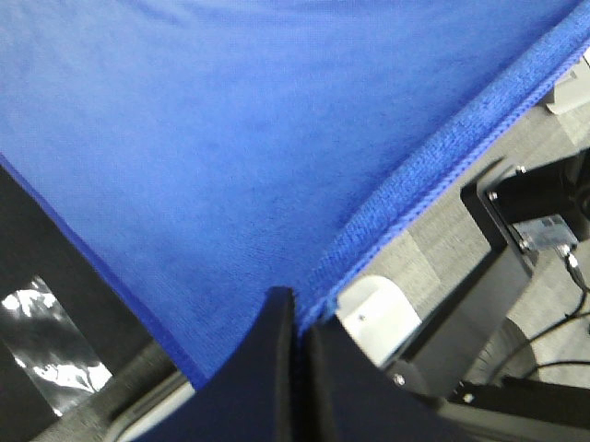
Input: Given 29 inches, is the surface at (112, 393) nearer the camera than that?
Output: Yes.
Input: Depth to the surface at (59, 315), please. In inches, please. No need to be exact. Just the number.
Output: 14
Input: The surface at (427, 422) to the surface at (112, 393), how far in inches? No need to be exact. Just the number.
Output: 15
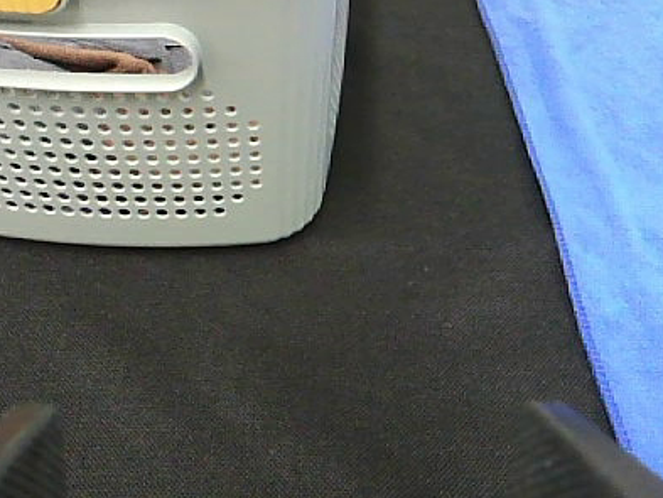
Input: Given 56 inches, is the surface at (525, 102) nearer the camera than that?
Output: Yes.
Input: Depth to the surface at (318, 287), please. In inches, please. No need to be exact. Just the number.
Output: 18
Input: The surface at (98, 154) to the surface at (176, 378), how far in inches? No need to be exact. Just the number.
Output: 5
